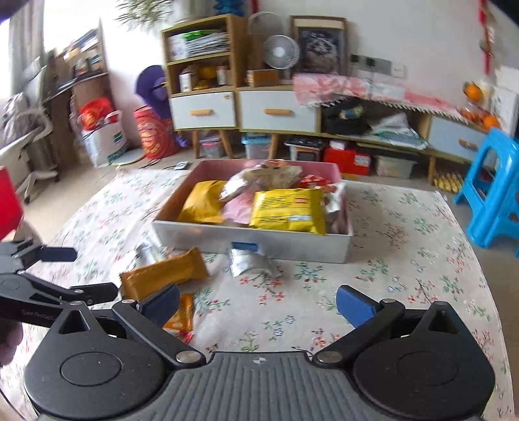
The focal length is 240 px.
how long the yellow packet located at (283, 209) is (m)?
Answer:
Approx. 0.086 m
